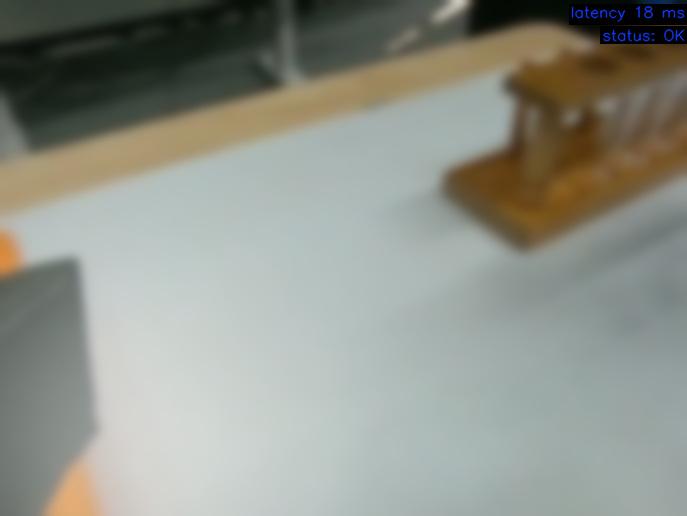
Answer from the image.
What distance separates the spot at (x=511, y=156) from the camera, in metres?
Around 0.389 metres.
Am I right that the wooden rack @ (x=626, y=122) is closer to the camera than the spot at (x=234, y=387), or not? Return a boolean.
False
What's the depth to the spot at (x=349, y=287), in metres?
Around 0.328 metres.
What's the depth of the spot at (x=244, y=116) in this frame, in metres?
Around 0.507 metres.
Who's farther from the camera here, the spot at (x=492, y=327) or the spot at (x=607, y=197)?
The spot at (x=607, y=197).
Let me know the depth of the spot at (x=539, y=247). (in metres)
Around 0.353 metres.
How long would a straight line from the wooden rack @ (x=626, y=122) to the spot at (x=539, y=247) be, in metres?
Around 0.087 metres.
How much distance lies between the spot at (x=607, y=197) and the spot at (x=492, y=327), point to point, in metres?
Around 0.118 metres.
